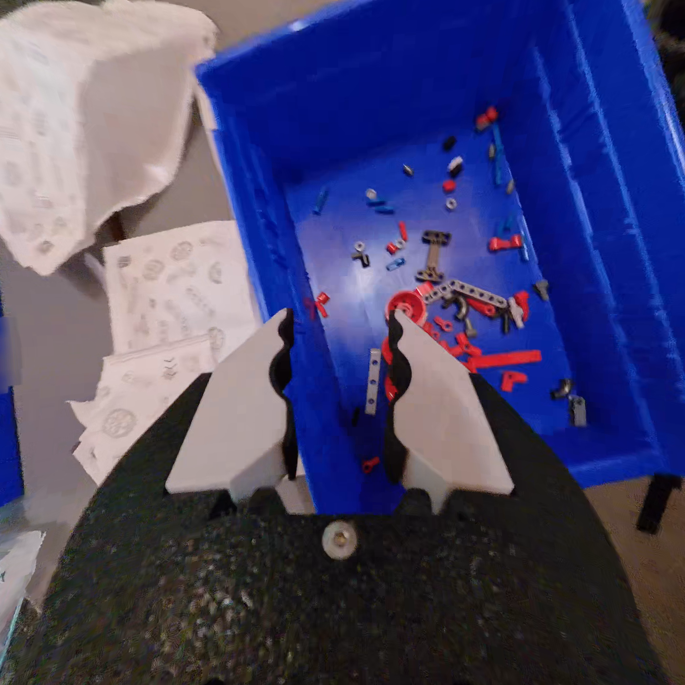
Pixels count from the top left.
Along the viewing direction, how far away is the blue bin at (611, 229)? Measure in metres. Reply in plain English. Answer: The z-distance from the camera to the blue bin at (611, 229) is 0.169 metres.
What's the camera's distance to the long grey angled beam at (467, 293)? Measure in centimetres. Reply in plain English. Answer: From the lens, the long grey angled beam at (467, 293) is about 23.0 centimetres away.
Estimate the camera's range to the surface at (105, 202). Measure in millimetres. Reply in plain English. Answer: The surface at (105, 202) has a depth from the camera of 238 millimetres.
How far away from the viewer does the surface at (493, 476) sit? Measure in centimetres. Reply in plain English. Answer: The camera is separated from the surface at (493, 476) by 6.4 centimetres.
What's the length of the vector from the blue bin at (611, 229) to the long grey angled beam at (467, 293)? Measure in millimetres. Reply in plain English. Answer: Measured point to point, the blue bin at (611, 229) and the long grey angled beam at (467, 293) are 88 millimetres apart.
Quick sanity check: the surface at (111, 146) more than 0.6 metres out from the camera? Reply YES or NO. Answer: NO
